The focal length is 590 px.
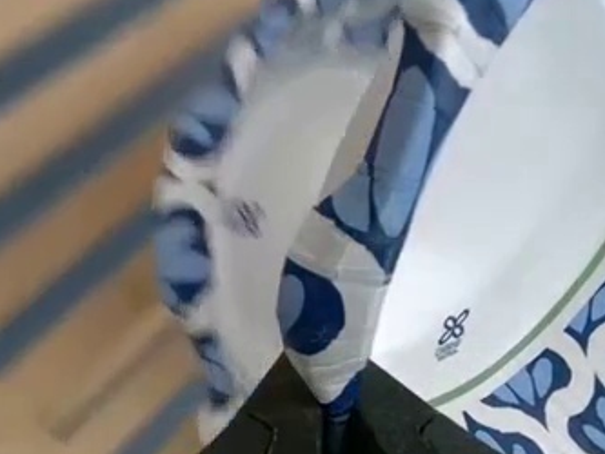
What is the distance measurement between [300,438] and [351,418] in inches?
0.50

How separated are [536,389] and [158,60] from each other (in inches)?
6.04

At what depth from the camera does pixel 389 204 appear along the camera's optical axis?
78 millimetres

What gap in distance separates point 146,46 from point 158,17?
0.011 meters

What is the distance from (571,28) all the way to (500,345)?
3.52 inches

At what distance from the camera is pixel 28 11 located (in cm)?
16.0

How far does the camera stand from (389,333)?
0.537ft

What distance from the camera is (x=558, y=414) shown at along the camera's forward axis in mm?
174

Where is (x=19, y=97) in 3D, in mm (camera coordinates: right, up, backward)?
(-78, 36, -159)

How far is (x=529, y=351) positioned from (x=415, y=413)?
0.391 ft

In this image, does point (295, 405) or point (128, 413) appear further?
point (128, 413)

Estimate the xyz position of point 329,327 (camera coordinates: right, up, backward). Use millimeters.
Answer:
(4, -14, -83)

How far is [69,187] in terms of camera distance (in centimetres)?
17.0

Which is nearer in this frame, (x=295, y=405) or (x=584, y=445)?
(x=295, y=405)

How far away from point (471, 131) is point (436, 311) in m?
0.051

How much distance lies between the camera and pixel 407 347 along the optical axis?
6.56 inches

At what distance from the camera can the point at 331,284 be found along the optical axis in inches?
3.21

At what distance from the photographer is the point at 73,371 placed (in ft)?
0.560

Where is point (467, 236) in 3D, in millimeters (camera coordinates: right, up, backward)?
(45, -3, -166)

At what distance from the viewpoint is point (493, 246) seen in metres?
0.173
